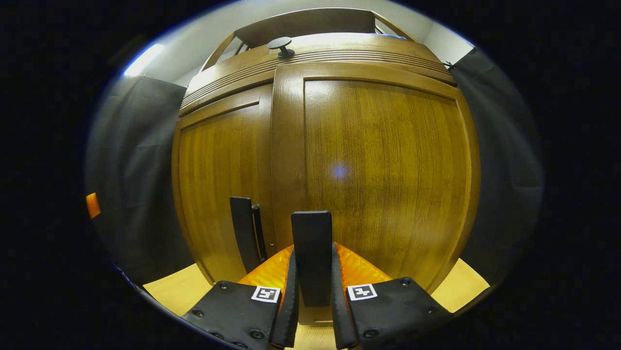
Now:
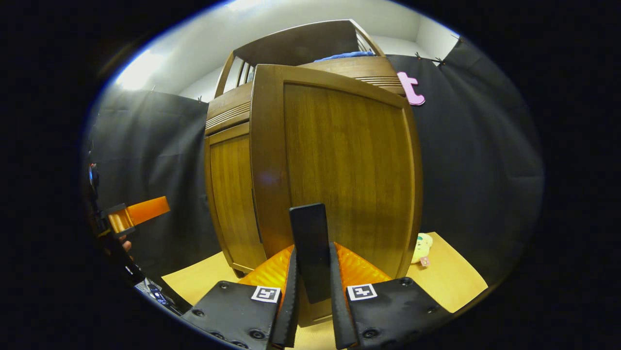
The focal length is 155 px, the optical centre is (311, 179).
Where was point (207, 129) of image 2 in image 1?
[182, 109]
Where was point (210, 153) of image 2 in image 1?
[180, 139]
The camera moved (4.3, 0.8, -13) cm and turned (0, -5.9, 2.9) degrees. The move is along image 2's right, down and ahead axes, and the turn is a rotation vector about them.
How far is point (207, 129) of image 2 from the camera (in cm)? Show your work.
In image 1: (182, 109)
Lens distortion: too large to triangulate
Estimated depth ≈ 38.3 cm
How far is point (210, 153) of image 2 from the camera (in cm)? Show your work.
In image 1: (180, 139)
Lens distortion: too large to triangulate
Estimated depth ≈ 38.6 cm
